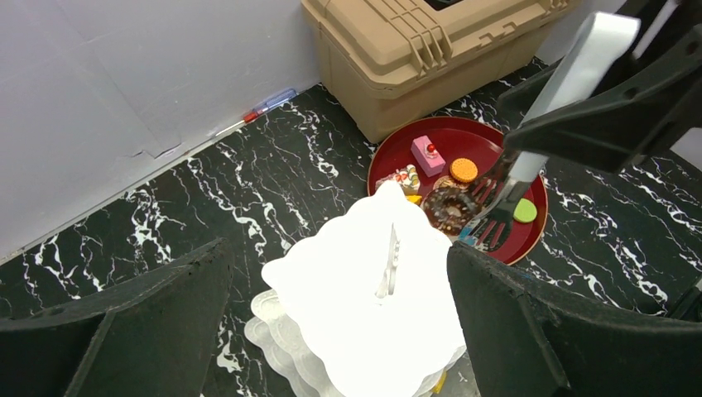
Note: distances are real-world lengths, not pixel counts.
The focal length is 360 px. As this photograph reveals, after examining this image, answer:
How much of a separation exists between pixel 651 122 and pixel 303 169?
0.506m

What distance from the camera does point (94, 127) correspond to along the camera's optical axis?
0.545 m

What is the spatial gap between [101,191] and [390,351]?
1.923ft

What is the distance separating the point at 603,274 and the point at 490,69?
16.02 inches

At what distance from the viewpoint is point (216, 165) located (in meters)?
0.655

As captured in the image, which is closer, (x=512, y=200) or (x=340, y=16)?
(x=512, y=200)

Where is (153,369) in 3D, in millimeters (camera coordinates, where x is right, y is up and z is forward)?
(-47, -42, 88)

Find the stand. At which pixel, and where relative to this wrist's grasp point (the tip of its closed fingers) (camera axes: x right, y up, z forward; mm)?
[372,305], offset (26, -67, 143)

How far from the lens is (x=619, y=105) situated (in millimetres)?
215

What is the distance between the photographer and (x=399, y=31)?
49.8 centimetres

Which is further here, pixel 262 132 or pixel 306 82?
pixel 306 82

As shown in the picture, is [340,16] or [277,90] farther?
[277,90]

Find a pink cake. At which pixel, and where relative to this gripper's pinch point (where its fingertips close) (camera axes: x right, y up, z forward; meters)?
(428,154), offset (0.147, 0.100, 0.468)

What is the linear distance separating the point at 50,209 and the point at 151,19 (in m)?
0.356

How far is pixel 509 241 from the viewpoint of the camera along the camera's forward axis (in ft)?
1.911

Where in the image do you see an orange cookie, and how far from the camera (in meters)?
(463, 169), 0.631 meters

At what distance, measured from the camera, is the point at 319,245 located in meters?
0.310

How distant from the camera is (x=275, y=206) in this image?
618mm

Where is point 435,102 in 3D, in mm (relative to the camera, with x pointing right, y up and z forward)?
(169, 185, 661)

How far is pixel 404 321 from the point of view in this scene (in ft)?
0.941
